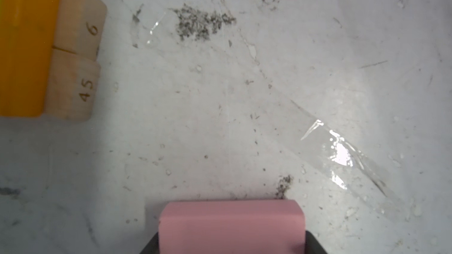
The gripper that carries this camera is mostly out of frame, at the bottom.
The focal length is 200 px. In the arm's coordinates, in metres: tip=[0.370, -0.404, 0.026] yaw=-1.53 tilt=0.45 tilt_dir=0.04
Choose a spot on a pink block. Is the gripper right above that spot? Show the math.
Pink block: at (234, 248)
Spot straight below the gripper: (232, 246)
Error right in the image ≈ 0.000 m
Error up in the image ≈ 0.007 m
Image right, in the arm's axes = (cos(yaw), sin(yaw)) = (cos(-1.53), sin(-1.53)) = (0.041, -0.999)
Image up, in the arm's axes = (-sin(yaw), cos(yaw)) = (0.999, 0.041)
Move = error right × image right + error up × image up = 0.000 × (0.041, -0.999) + 0.007 × (0.999, 0.041) = (0.007, 0.000) m
New position = tip + move = (0.370, -0.404) + (0.007, 0.000) = (0.377, -0.404) m
Length of the move = √(0.007² + 0.000²) = 0.007 m
Lined up (within 0.02 m)? 0.007 < 0.02, so yes
